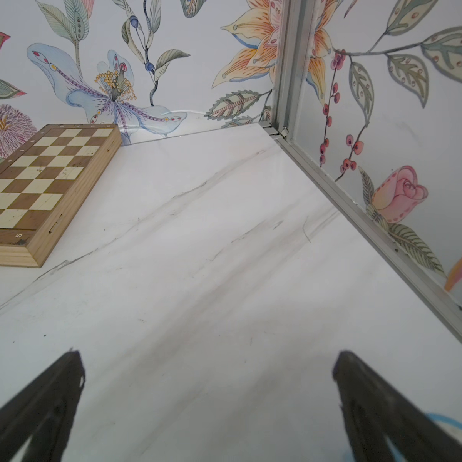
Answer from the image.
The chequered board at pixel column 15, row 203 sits 27.4 cm from the gripper's fingertips.
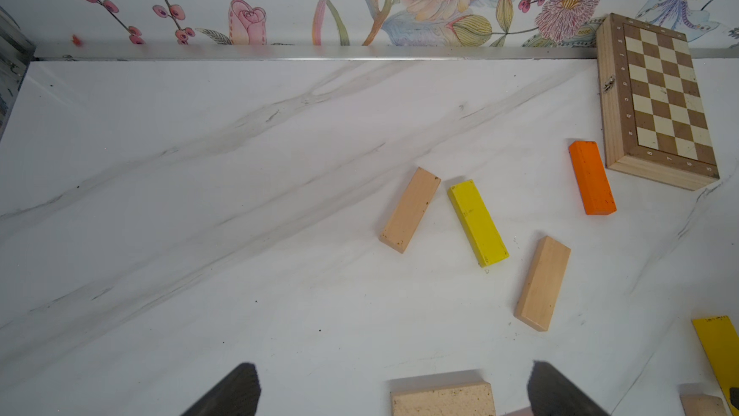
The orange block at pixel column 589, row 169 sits 35.6 cm from the gripper's fingertips.
